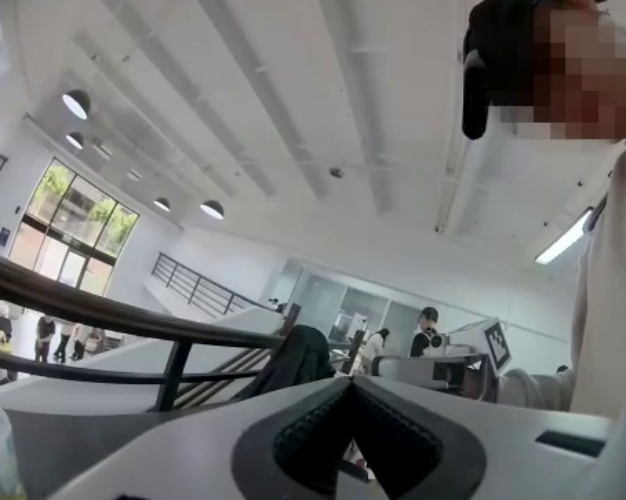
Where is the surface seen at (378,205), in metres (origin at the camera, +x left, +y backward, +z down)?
(-1.133, -3.551, -0.801)

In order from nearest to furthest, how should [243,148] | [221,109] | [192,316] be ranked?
1. [221,109]
2. [243,148]
3. [192,316]

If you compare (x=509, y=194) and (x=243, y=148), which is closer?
(x=509, y=194)

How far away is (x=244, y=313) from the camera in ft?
9.063

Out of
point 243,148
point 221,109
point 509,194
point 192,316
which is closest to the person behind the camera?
point 509,194

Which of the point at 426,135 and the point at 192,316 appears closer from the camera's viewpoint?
the point at 426,135

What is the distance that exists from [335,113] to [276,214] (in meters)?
2.899

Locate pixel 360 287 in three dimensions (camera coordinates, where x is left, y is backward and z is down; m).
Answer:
(-1.102, -4.737, 0.870)

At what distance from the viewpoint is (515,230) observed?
88.74 inches

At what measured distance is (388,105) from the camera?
6.866 feet

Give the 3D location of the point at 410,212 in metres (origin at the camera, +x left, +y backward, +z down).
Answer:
(-1.709, -3.463, -0.703)

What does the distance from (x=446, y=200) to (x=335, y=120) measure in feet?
6.139

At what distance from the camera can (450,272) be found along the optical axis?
2.984m

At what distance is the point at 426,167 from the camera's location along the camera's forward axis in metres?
2.513

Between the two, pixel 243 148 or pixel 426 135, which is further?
pixel 243 148

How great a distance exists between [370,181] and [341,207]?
4.669 ft

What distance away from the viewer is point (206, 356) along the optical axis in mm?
2031

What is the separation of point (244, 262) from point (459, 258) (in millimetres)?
4473

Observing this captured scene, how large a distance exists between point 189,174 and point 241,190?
1.477 metres

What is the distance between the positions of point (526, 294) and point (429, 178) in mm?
2438

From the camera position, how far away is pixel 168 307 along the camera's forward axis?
191.59 inches

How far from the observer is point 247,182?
4852 mm

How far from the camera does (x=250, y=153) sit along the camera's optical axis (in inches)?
161.07
